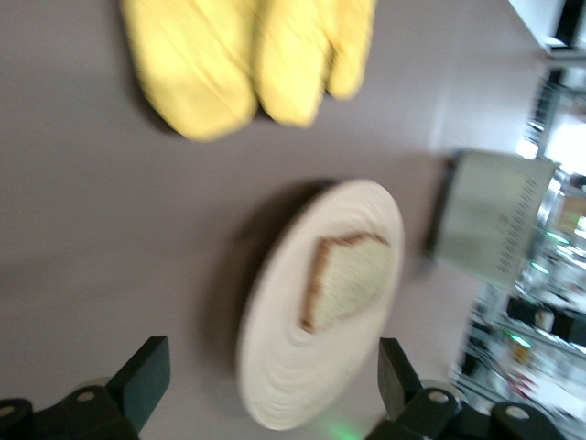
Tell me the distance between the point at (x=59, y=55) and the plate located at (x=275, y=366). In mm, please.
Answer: 327 mm
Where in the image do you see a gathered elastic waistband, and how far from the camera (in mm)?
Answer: I don't see any gathered elastic waistband in this image.
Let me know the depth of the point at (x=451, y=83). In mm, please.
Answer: 598 mm
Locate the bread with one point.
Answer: (x=352, y=280)
